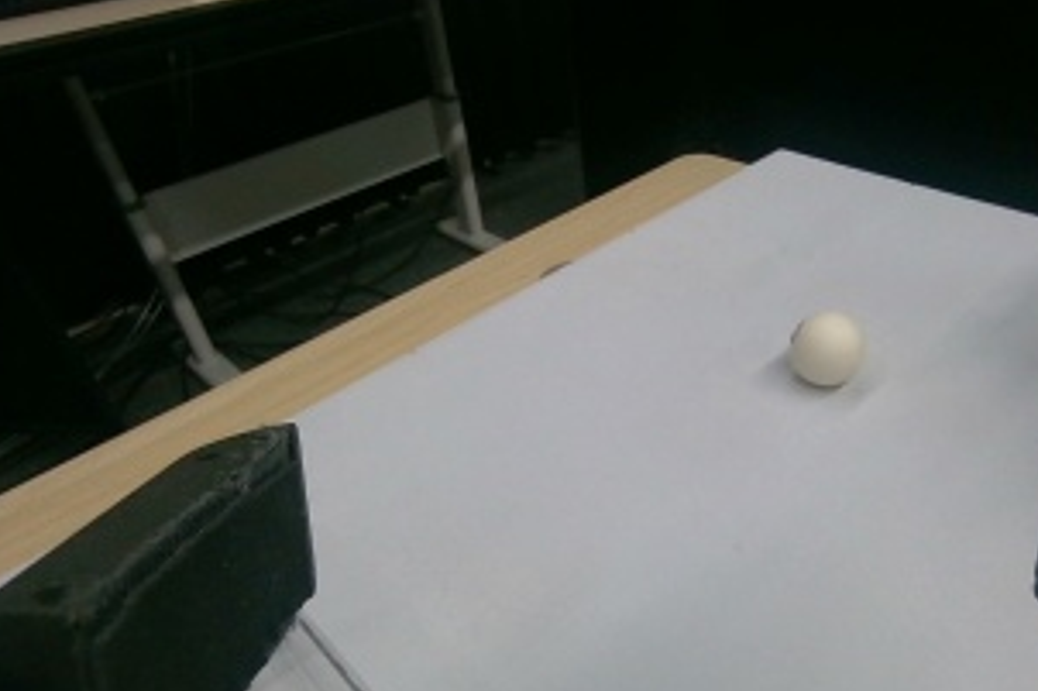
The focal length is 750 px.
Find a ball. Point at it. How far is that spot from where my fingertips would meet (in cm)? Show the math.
Where the fingertips would meet: at (671, 451), depth ≈ 11.4 cm
Ball: at (823, 352), depth ≈ 39.3 cm
Ahead = object depth - fingertip depth = 39.3 - 11.4 = 27.9 cm
Right of the fingertips ≈ 10.3 cm
Down from the fingertips ≈ -3.4 cm
Total distance = sqrt(ahead^2 + right^2 + down^2) = sqrt(27.9^2 + 10.3^2 + (-3.4)^2) = 29.9 cm
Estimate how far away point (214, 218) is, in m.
1.573
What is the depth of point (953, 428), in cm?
38.5
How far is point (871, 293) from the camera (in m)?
0.484
